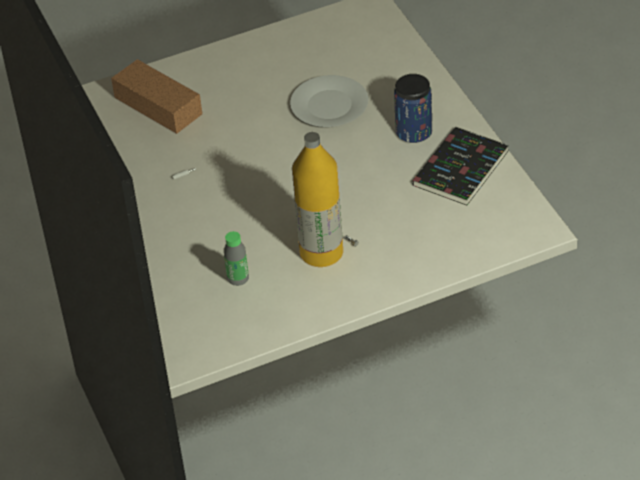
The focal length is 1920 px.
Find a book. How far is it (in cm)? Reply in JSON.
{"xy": [460, 165], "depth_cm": 399.0}
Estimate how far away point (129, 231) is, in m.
3.317
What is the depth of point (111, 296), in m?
3.799
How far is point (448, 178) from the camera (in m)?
3.965
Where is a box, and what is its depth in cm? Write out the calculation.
Position in the image: (157, 96)
Edge pixels: (118, 73), (195, 118)
Span in pixels = √((195 − 118)² + (118 − 73)²) = 89 px
Actual span ≈ 20.2 cm
Depth = focal length × actual span / span in pixels = 1920 × 20.2 / 89 = 435.8 cm
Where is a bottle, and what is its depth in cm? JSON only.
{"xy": [235, 259], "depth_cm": 375.6}
